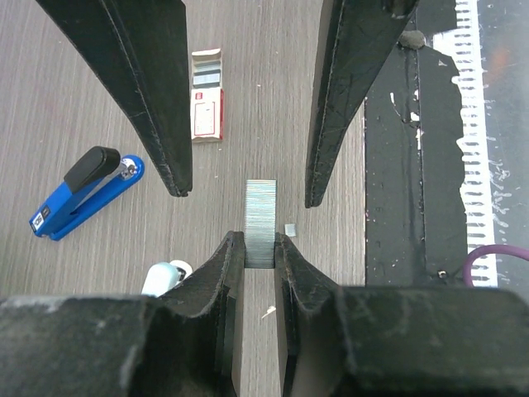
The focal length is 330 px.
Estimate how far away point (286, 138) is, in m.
0.39
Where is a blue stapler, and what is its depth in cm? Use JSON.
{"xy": [102, 175], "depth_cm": 36.7}
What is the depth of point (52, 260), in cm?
41.2
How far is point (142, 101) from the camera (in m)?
0.10
